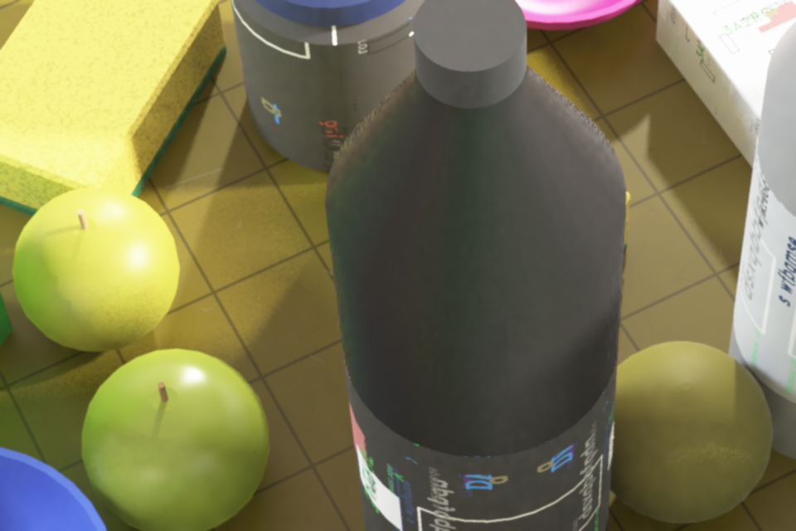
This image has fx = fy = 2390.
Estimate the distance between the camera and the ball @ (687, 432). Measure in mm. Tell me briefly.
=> Estimated at 844 mm.
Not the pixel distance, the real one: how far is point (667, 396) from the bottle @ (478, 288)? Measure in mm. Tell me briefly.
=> Straight line: 200 mm.
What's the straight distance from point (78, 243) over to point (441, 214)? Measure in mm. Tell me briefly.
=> roughly 281 mm
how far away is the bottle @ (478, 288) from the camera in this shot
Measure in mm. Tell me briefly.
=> Depth: 667 mm.
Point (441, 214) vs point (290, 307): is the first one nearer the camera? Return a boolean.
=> true
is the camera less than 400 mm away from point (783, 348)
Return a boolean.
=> false
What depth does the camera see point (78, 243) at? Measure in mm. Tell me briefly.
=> It's 905 mm away.
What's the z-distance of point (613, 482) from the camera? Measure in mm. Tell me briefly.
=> 866 mm or so.
